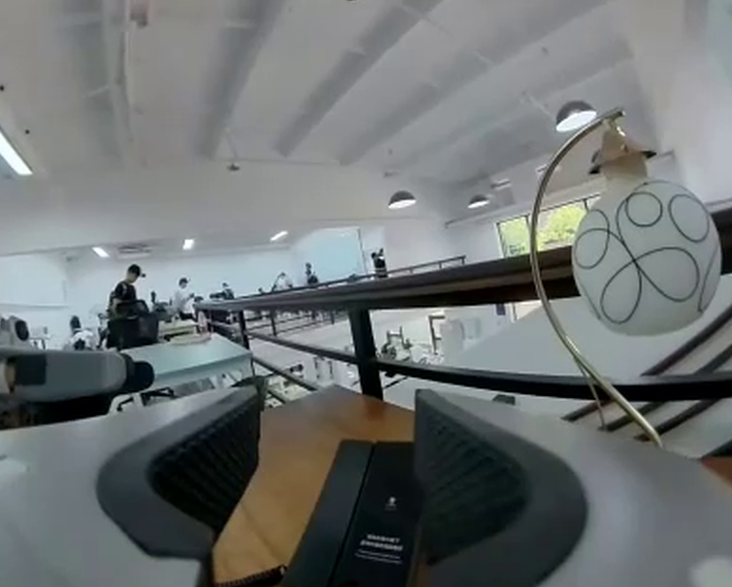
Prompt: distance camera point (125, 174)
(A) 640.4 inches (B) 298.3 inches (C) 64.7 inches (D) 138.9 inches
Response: (D) 138.9 inches

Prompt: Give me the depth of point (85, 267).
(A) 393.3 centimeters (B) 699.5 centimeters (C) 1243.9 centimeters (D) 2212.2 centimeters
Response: (A) 393.3 centimeters

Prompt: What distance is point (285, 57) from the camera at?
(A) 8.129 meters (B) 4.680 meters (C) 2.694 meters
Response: (C) 2.694 meters

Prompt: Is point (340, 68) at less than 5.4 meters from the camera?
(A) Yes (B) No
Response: (A) Yes

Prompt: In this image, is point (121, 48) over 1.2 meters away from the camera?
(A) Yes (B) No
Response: (A) Yes

